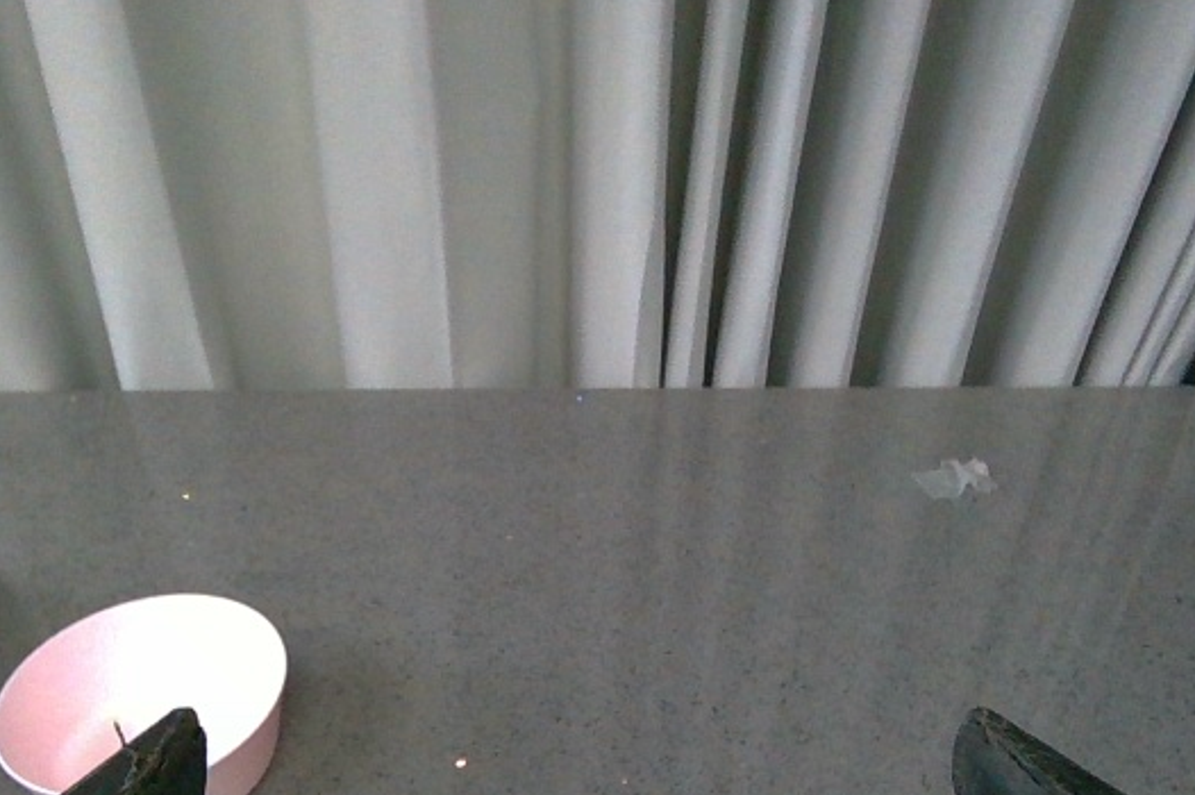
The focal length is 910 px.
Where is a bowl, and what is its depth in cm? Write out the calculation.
Position in the image: (148, 657)
Edges: (8, 679), (278, 721)
Apparent size = sqrt((278 - 8)^2 + (721 - 679)^2) = 273 px
True size: about 11.9 cm
Distance = focal length * true size / apparent size = 910 * 11.9 / 273 = 39.7 cm
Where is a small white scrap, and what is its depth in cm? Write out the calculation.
Position in the image: (946, 484)
Edges: (914, 479), (991, 479)
Apparent size = 991 - 914 = 77 px
True size: about 5.2 cm
Distance = focal length * true size / apparent size = 910 * 5.2 / 77 = 61.5 cm
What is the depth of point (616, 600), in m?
0.493
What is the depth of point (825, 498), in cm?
58.4
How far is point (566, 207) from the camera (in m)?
0.645
